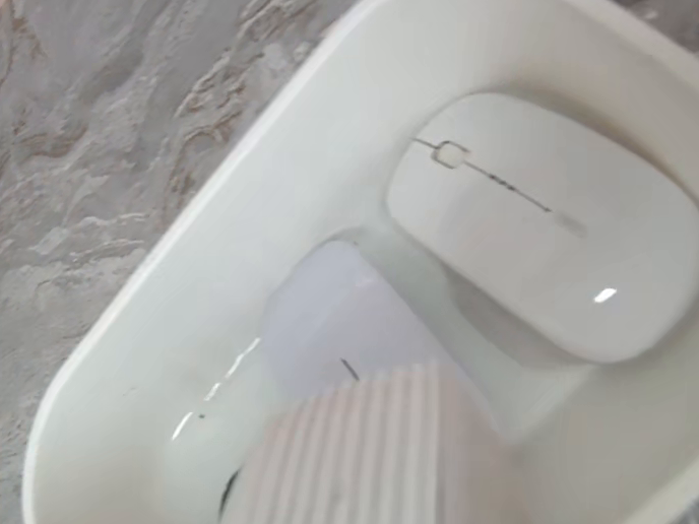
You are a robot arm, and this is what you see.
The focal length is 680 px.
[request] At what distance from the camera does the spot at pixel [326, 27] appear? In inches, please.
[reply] Roughly 12.4 inches from the viewpoint.
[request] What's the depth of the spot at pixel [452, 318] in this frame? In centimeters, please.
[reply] Depth: 24.7 centimeters.
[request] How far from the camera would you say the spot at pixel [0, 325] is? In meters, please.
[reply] The camera is 0.368 meters from the spot at pixel [0, 325].
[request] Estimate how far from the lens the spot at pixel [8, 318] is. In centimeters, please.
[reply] 36.6 centimeters or so.
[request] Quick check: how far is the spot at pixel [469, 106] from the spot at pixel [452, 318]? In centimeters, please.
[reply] Somewhere around 6.8 centimeters.
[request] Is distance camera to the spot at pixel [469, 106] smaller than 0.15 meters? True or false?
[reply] false
